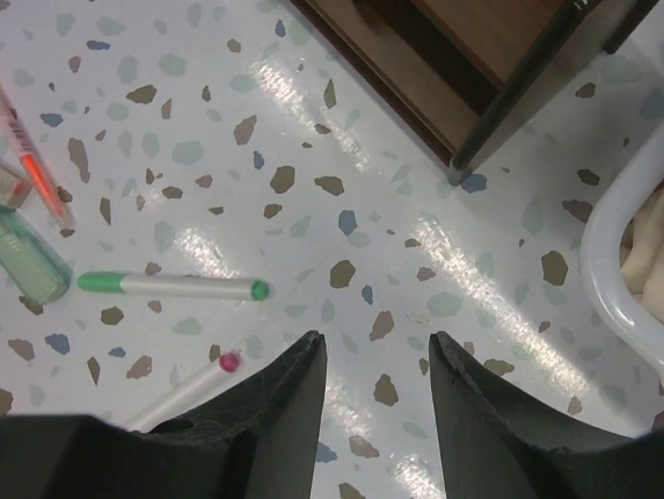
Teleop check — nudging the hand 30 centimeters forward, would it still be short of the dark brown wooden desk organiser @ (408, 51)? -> no
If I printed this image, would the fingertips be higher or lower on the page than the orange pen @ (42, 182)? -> lower
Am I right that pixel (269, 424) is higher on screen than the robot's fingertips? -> no
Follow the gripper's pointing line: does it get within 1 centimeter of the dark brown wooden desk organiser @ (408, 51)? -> no
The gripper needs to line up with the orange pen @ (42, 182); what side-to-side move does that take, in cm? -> 21.9 centimeters left
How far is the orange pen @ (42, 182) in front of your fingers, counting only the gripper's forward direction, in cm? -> 15.7 centimeters
